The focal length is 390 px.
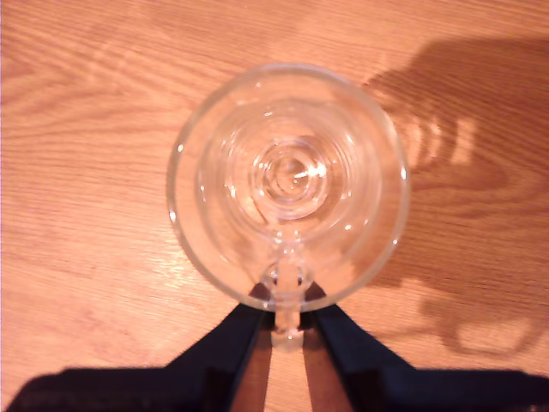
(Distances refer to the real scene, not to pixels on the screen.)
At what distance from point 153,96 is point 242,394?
0.194m

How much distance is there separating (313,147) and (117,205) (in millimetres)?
122

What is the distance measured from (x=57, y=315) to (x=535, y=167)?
289 mm

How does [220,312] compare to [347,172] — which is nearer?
[347,172]

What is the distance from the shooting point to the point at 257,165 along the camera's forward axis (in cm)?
21.3

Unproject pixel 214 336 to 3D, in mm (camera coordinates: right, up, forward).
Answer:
(-15, -31, 91)

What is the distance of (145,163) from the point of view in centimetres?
23.2

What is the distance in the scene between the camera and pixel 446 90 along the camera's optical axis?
0.218 metres

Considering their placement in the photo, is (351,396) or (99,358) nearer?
(351,396)

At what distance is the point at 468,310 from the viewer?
219 mm

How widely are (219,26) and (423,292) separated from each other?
7.55 inches

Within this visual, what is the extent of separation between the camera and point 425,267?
22.0 cm

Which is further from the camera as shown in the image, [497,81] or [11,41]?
[11,41]

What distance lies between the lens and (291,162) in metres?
0.211

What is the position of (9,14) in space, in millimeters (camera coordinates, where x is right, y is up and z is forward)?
(-164, 117, 236)

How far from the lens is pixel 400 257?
0.221 metres

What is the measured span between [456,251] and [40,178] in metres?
0.247

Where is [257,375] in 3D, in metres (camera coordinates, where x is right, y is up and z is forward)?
(-0.006, -0.043, 0.099)

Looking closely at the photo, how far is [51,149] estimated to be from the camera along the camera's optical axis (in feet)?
0.774

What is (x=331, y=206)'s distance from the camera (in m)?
0.214

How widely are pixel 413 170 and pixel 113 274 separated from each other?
0.186 meters

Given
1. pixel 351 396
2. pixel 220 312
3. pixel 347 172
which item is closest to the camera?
pixel 351 396

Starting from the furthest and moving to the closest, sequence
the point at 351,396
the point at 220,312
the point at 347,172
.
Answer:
1. the point at 220,312
2. the point at 347,172
3. the point at 351,396
